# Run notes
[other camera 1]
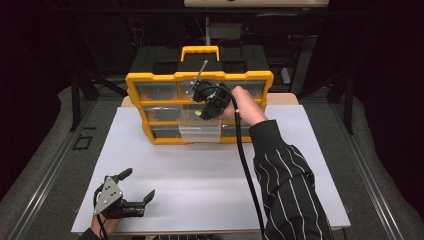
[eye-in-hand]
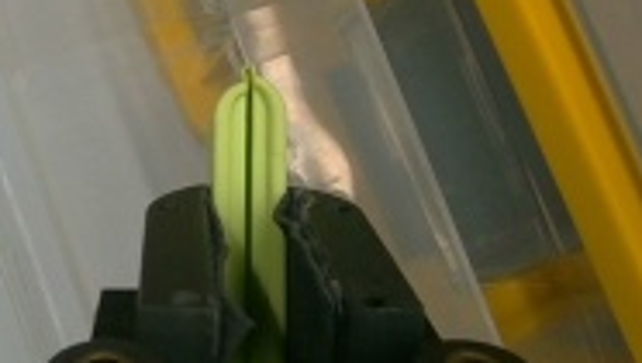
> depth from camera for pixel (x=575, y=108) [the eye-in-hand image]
Somewhere near 5.4 inches.
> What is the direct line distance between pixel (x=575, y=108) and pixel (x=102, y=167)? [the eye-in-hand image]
Just about 8.9 inches.
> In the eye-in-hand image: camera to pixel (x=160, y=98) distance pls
Close to 13.1 inches.
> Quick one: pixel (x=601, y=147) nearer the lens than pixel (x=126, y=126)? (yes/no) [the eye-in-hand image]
Yes
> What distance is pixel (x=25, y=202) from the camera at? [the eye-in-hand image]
I'd estimate 4.8 inches.
